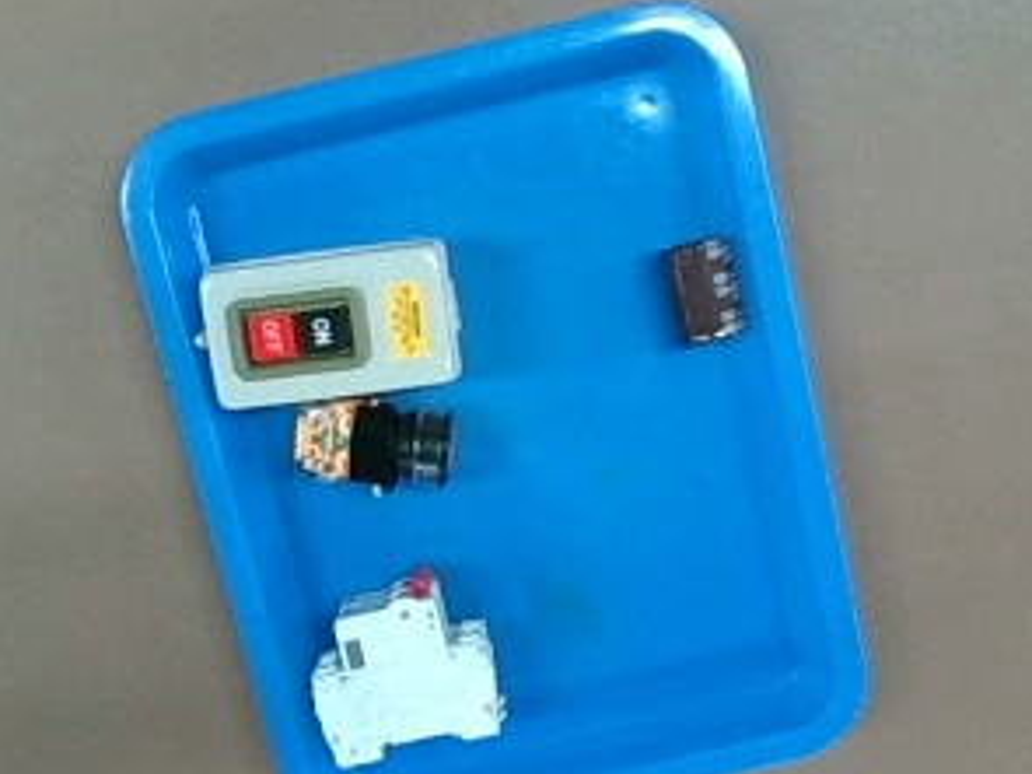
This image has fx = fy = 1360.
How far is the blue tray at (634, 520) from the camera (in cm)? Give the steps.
Actual span ≈ 26.2 cm
Opposite edges: (205, 505), (803, 360)
Apparent span = √((803 − 205)² + (505 − 360)²) = 615 px
Distance = focal length × actual span ÷ apparent span = 1360 × 26.2 ÷ 615 = 57.9 cm
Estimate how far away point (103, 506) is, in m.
0.610
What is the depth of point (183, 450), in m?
0.605
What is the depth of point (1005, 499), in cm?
61.4
